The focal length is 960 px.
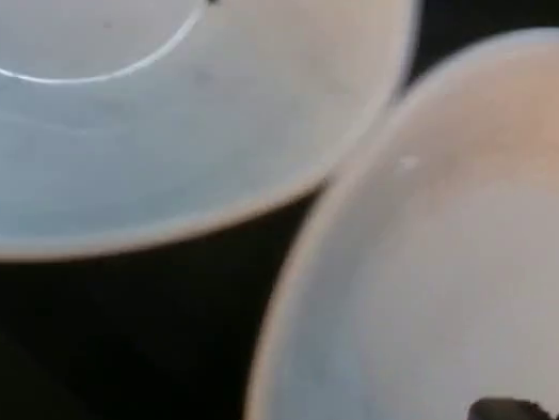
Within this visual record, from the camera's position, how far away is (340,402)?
21.6 cm

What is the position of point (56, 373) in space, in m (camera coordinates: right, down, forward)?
(-0.043, 0.031, 0.181)

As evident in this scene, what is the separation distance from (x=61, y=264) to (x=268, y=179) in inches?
1.93

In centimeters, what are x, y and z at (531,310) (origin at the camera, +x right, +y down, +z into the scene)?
(5.8, 2.3, 22.8)

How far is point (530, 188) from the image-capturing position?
0.221 m

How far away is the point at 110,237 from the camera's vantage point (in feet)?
0.572

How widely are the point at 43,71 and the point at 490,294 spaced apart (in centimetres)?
11.2

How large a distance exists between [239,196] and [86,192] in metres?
0.029

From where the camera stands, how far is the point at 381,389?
221 millimetres

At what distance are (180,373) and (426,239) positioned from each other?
62mm

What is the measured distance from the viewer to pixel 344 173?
0.188 metres

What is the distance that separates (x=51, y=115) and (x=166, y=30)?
2.9 cm

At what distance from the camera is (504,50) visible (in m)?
0.193

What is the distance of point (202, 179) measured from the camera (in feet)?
0.608

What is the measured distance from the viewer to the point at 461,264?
22.1 cm

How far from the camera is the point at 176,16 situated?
0.194 meters

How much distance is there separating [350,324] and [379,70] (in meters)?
0.059

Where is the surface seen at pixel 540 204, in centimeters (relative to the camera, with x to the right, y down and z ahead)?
(5.8, -0.1, 22.3)
